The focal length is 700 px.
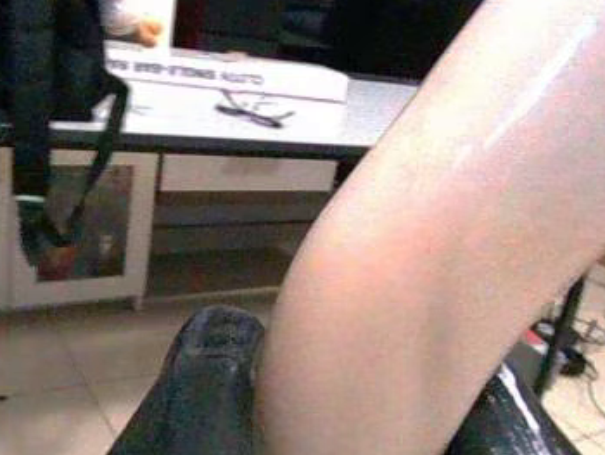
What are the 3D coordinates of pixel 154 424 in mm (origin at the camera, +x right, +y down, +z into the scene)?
(-13, 18, 62)

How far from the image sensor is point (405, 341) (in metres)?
0.06

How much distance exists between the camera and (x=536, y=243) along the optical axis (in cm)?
6.2

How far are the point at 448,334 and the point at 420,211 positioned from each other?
0.036 ft

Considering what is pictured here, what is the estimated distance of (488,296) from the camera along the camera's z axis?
0.202ft

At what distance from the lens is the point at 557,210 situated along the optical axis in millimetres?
61

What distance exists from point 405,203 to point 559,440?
27 mm

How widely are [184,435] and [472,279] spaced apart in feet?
0.09

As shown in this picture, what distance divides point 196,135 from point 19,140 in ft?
0.80

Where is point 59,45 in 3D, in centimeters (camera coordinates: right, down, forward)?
(-25.0, -18.6, 71.7)

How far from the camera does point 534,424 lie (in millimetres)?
66

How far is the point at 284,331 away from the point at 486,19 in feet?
0.11

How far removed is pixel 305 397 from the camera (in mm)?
64

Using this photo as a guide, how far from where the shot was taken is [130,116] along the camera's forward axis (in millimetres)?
876

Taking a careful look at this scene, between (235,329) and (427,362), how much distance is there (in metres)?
0.02

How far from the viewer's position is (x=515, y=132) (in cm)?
6.0

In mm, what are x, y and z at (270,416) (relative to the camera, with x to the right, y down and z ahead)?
(-3, 18, 66)

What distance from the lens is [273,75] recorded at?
1177 mm
